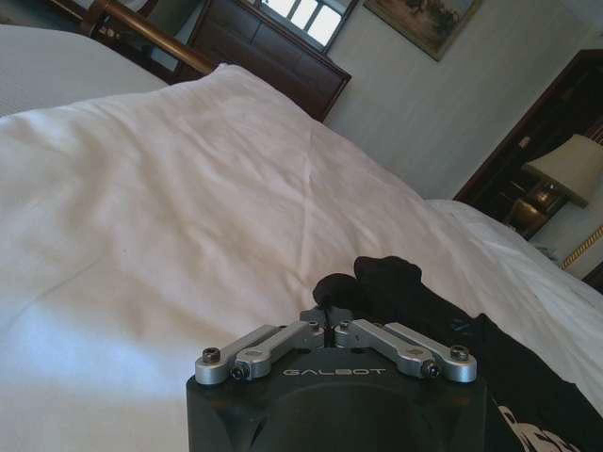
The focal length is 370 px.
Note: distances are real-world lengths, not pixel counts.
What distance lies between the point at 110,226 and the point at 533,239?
2.840 m

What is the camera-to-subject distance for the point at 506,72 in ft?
10.573

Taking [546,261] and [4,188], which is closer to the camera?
[4,188]

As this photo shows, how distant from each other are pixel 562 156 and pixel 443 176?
57.26 inches

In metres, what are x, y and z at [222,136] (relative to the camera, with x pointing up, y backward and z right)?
(0.148, -0.576, -0.125)

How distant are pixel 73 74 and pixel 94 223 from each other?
34.18 inches

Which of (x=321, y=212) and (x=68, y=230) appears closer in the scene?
(x=68, y=230)

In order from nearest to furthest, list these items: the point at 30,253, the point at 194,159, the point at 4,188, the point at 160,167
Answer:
the point at 30,253
the point at 4,188
the point at 160,167
the point at 194,159

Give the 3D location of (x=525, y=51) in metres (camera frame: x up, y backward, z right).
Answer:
(1.540, -3.153, 1.894)

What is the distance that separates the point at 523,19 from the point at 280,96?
114.20 inches

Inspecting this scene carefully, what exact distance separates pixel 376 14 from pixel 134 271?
133.48 inches

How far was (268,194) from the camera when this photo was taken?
1.510ft

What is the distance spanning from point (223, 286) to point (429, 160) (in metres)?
3.586

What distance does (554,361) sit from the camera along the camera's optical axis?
638mm

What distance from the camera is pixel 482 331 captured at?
54.2 cm

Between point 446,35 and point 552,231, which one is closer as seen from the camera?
point 552,231

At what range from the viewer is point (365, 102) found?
3311mm

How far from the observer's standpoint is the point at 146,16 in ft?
7.770

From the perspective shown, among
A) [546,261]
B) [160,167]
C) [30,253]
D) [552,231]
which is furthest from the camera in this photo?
[552,231]

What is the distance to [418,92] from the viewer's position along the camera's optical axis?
328.3 cm

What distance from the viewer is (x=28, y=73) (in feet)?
2.538

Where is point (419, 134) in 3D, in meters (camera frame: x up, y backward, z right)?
(0.899, -3.437, 1.075)

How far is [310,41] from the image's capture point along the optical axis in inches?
120.95
